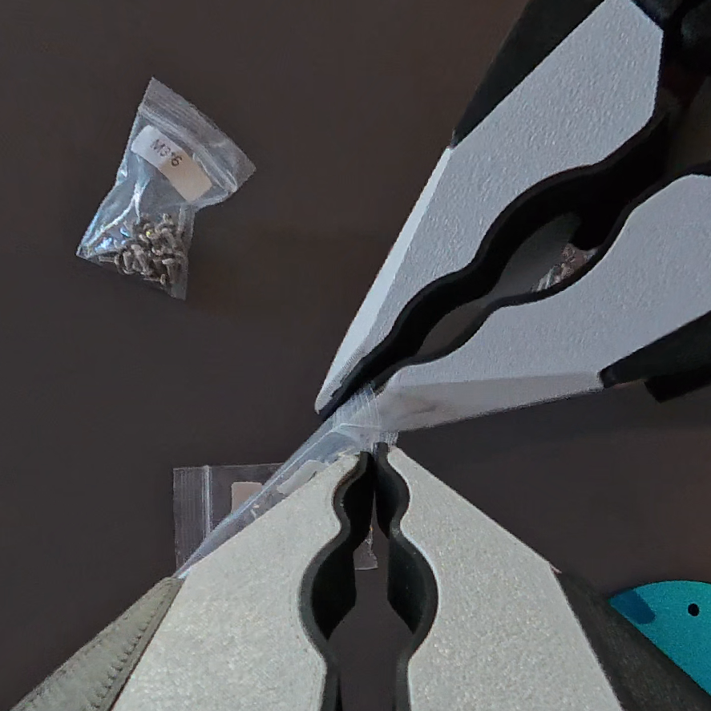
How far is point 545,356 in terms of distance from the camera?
0.134m

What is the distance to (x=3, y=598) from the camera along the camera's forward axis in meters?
0.188

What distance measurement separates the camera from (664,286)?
0.128 m

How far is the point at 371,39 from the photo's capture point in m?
0.287

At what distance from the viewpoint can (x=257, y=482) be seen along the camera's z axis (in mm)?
210

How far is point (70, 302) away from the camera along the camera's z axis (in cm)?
23.0

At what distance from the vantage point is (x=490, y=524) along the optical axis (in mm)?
102

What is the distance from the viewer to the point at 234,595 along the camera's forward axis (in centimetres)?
8.7
